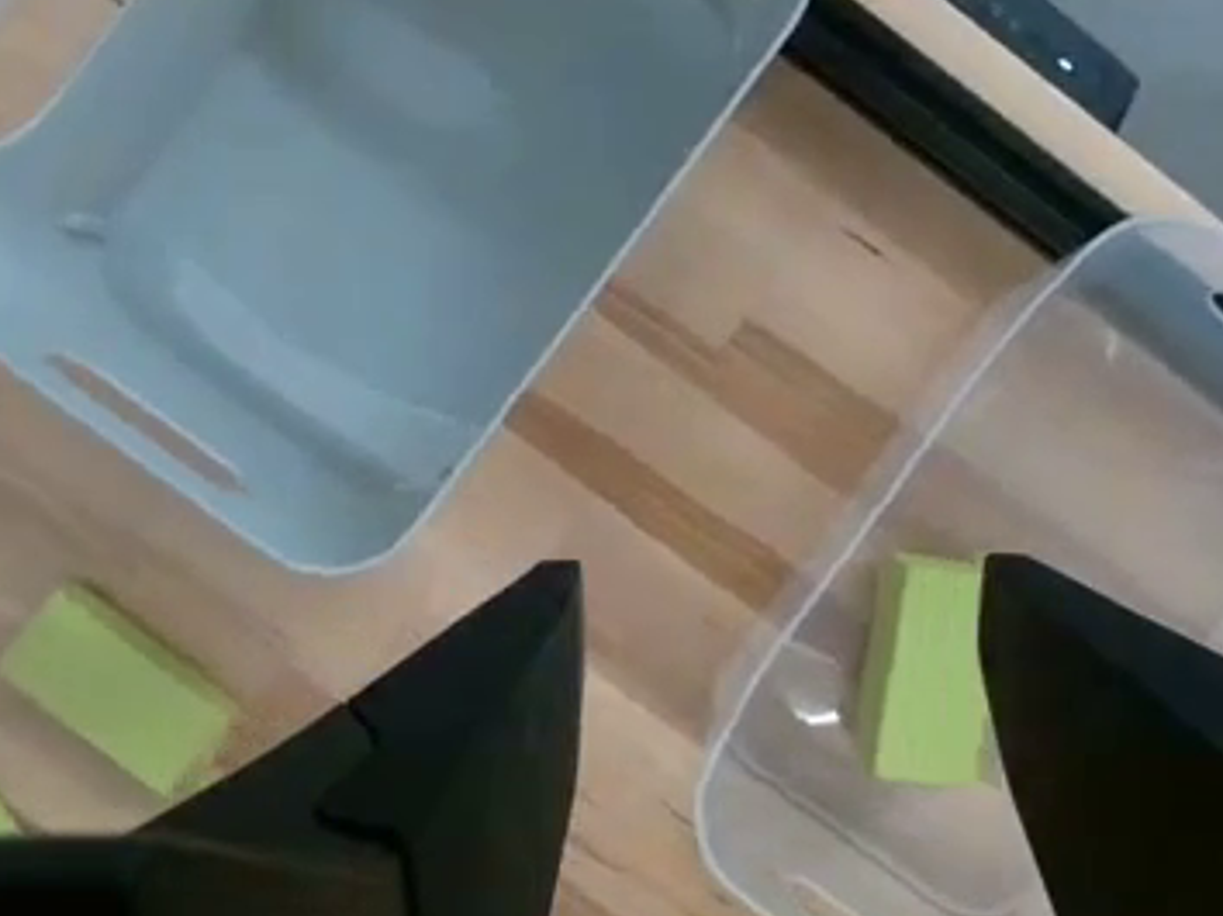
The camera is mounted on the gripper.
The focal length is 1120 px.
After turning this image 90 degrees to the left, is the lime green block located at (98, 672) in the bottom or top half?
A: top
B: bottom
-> B: bottom
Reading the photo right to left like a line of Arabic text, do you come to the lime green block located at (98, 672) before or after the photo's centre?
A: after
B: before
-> A: after
